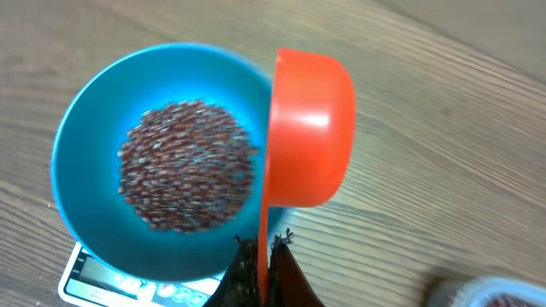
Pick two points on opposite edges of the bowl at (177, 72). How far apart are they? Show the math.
Actual span ≈ 16.2 cm
Opposite edges: (147, 280), (168, 44)
Span in pixels = √((168 − 147)² + (280 − 44)²) = 237 px
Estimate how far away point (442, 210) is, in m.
0.32
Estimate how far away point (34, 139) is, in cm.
27.3
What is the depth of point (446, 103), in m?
0.34
